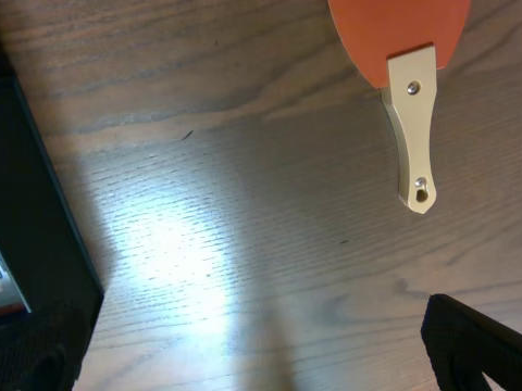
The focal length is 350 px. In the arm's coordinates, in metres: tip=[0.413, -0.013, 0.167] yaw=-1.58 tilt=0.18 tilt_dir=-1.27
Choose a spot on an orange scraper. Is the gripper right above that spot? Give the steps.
Orange scraper: at (399, 34)
Going straight down, the gripper lands at: (212, 153)
Offset right in the image ~ 0.123 m
Offset up in the image ~ 0.081 m
Image right, in the arm's axes = (cos(yaw), sin(yaw)) = (cos(-1.58), sin(-1.58)) = (-0.009, -1.000)
Image up, in the arm's axes = (-sin(yaw), cos(yaw)) = (1.000, -0.009)
Move = offset right * image right + offset up * image up = 0.123 * (-0.009, -1.000) + 0.081 * (1.000, -0.009) = (0.080, -0.124) m
Target = tip + move = (0.413, -0.013) + (0.080, -0.124) = (0.493, -0.137) m
Distance to move = sqrt(0.080**2 + (-0.124)**2) = 0.148 m
Lined up (within 0.02 m)? 0.148 >= 0.02, so no
